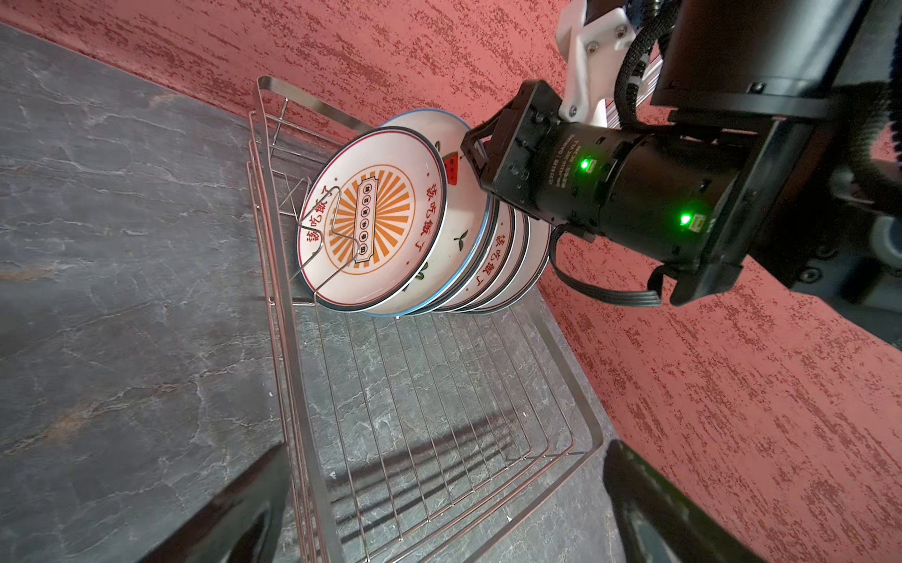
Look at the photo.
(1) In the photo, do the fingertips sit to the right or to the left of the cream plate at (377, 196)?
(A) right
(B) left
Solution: (A)
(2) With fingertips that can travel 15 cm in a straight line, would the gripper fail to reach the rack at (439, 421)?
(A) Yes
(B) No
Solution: (A)
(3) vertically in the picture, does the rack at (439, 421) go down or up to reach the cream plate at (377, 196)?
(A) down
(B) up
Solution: (B)
